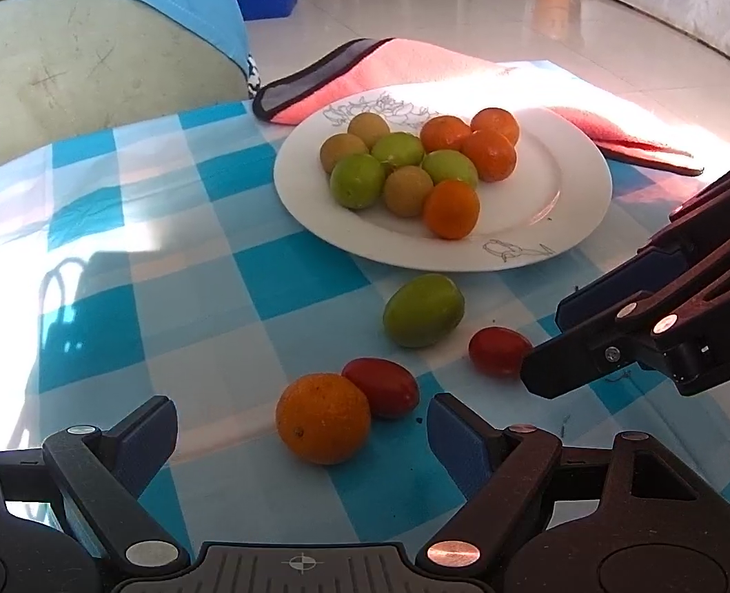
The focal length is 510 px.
What is the depth value of the pink towel located at [475, 72]? Use a full sentence. The estimated depth of the pink towel located at [475, 72] from the camera is 14.8 inches.
Could you figure out which of the red fruit located at [382, 386] and the point at [474, 476] is farther away? Use a full sentence. Of the red fruit located at [382, 386] and the point at [474, 476], the more remote from the camera is the red fruit located at [382, 386].
Estimate the camera's range to the point at [324, 589]. Use a full sentence. Looking through the camera, the point at [324, 589] is about 2.1 inches away.
Next, the distance between the pink towel located at [475, 72] and the red fruit located at [382, 386]. Use a full sentence. distance from the pink towel located at [475, 72] to the red fruit located at [382, 386] is roughly 11.5 inches
distance from camera to the green fruit located at [422, 310]? Use a full sentence. The camera sees the green fruit located at [422, 310] at a depth of 8.3 inches.
What's the camera's distance to the point at [514, 421]? Use a full sentence. The photo places the point at [514, 421] at a depth of 7.7 inches.
For the point at [536, 47] and the white plate located at [573, 163], which is farther from the camera? Use a full sentence. Ranking the point at [536, 47] and the white plate located at [573, 163] by depth, the farther comes out as the point at [536, 47].
Tell me how far it is between the green fruit located at [422, 310] and the point at [35, 131]. Use a full sentence. The straight-line distance between the green fruit located at [422, 310] and the point at [35, 131] is 14.3 inches.
